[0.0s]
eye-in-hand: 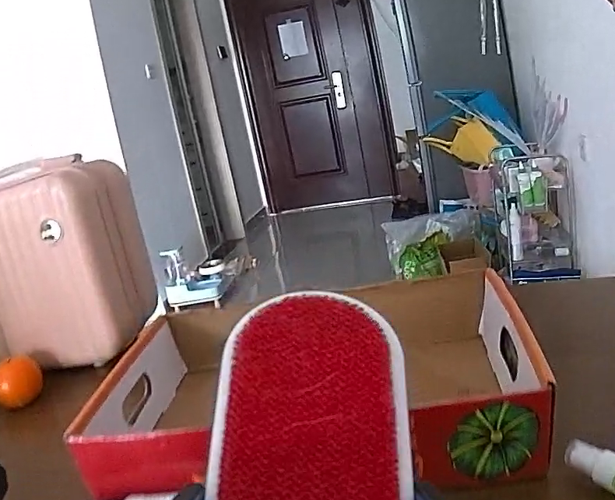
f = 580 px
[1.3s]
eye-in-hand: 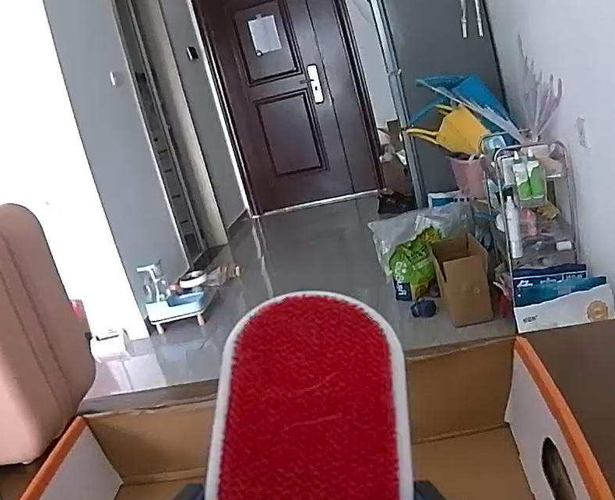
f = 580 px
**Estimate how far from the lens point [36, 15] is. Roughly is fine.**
About 8 ft from the camera.

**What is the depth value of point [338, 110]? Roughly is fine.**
Roughly 15 ft from the viewpoint.

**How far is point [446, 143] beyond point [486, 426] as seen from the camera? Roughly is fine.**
The gap is 7 ft.

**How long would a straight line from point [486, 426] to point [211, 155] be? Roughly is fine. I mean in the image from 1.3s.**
My estimate is 14 ft.

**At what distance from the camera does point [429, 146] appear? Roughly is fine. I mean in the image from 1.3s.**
Looks like 9 ft.

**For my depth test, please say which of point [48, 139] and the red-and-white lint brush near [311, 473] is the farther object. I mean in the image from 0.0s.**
Looks like point [48, 139].

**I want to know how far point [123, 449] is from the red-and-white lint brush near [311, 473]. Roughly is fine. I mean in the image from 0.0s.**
I get 1 ft.

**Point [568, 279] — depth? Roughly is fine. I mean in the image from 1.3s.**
Point [568, 279] sits about 5 ft away.

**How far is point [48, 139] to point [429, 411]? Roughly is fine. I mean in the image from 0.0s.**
Roughly 10 ft in a straight line.

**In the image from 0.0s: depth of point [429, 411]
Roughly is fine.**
Close to 1 ft.

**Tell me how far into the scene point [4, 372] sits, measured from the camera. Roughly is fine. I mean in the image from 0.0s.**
The depth is 2 ft.

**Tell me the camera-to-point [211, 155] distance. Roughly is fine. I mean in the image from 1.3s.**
The camera is 14 ft from point [211, 155].

